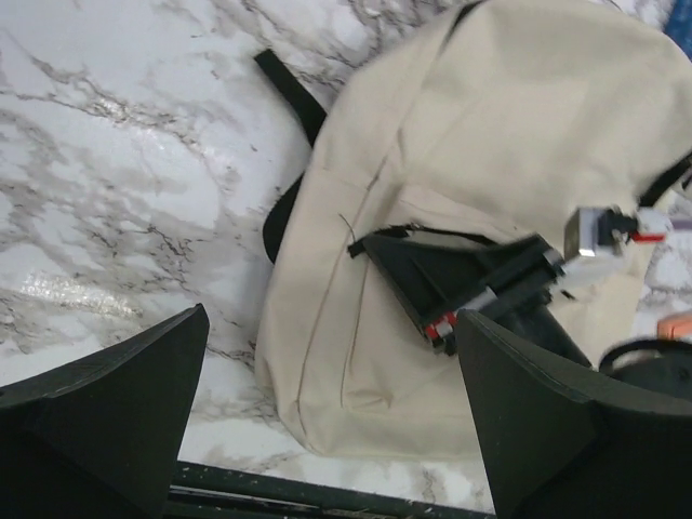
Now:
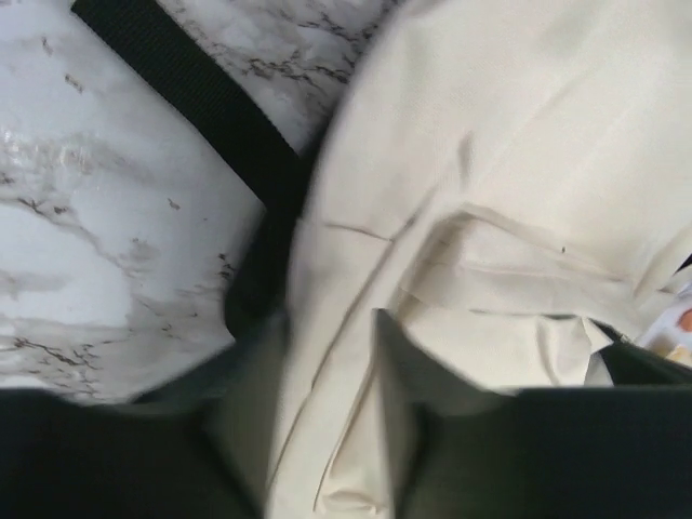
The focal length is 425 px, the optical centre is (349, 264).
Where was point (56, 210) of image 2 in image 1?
[191, 141]
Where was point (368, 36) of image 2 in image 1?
[362, 66]
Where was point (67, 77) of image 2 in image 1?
[212, 71]
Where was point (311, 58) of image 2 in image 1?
[332, 75]
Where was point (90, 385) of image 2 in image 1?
[182, 275]
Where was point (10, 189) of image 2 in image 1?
[172, 125]
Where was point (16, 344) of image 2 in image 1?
[148, 229]
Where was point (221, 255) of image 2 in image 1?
[276, 187]
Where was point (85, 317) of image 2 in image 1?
[191, 217]
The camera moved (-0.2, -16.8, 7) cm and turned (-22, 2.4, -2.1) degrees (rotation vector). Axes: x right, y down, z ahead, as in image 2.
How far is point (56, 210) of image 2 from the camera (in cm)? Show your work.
In image 1: (191, 141)
Lens distortion: small
With the camera's turn undone = (191, 141) rotated by (22, -2.4, 2.1) degrees = (141, -83)
Disparity in y = -83 − 210 = -293 px
Pixels from centre = -83 − 264 = -347 px
Depth = (focal length × move down − pixels from centre × move ahead) ÷ disparity = (425 × (-16.8) − (-347) × 7) ÷ (-293) = (-7140 − (-2429)) ÷ (-293) = -4711 ÷ (-293) = 16.1 cm
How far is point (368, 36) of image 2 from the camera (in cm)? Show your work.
In image 1: (362, 66)
Lens distortion: small
With the camera's turn undone = (362, 66) rotated by (22, -2.4, 2.1) degrees = (359, -190)
Disparity in y = -190 − 36 = -226 px
Pixels from centre = -190 − 264 = -454 px
Depth = (focal length × move down − pixels from centre × move ahead) ÷ disparity = (425 × (-16.8) − (-454) × 7) ÷ (-226) = (-7140 − (-3178)) ÷ (-226) = -3962 ÷ (-226) = 17.5 cm
